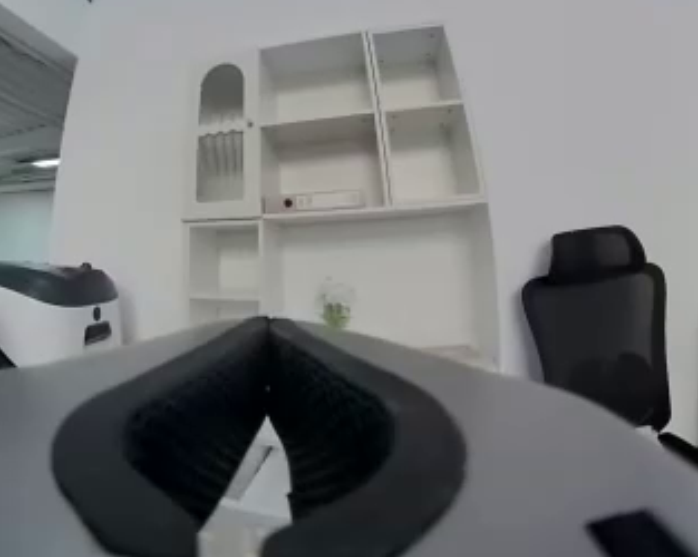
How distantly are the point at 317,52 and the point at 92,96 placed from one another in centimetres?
139.3

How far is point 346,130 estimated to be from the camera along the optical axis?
117.2 cm

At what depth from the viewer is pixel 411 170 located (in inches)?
50.13

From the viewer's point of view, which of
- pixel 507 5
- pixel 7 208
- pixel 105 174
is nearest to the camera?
pixel 507 5

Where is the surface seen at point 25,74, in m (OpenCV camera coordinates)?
(-2.675, -1.491, 1.630)

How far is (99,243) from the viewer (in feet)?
4.588

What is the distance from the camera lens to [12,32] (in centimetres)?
98.0

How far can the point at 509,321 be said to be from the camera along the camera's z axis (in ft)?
4.185

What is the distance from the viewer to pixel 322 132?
3.823 ft

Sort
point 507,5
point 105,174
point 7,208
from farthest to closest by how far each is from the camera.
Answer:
1. point 7,208
2. point 105,174
3. point 507,5

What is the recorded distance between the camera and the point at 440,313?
4.283 feet

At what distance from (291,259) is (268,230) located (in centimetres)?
22.6

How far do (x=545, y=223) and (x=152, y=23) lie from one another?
2210mm

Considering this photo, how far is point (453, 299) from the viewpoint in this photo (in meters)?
1.299

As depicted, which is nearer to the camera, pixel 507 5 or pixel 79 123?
pixel 507 5

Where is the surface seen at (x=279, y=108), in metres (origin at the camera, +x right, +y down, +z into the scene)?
(-0.282, -0.717, 1.287)

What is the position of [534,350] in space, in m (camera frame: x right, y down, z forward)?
(0.679, 0.293, 1.277)

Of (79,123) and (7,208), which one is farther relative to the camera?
(7,208)

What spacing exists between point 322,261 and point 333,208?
12.54 inches

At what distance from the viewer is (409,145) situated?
4.149ft

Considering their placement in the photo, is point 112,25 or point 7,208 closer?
point 112,25

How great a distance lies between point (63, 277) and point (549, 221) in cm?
177.2

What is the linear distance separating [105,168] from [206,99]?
30.76 inches
